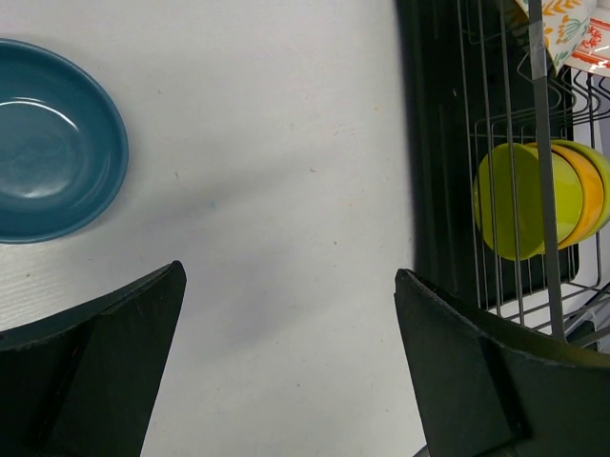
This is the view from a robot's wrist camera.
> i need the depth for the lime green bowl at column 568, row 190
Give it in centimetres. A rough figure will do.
About 31 cm.
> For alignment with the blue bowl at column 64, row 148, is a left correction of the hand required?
Yes
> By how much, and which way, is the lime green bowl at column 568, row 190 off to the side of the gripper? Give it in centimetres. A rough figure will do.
Estimate: 23 cm to the right.
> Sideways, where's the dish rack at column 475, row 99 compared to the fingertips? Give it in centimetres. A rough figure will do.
20 cm to the right, roughly.
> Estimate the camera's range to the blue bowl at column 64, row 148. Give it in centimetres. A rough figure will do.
25 cm, roughly.
